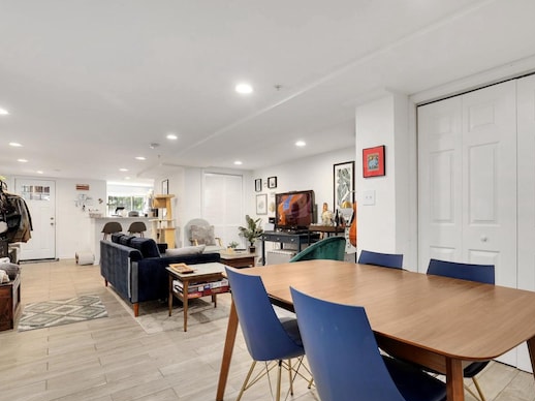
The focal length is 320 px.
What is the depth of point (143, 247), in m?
3.629
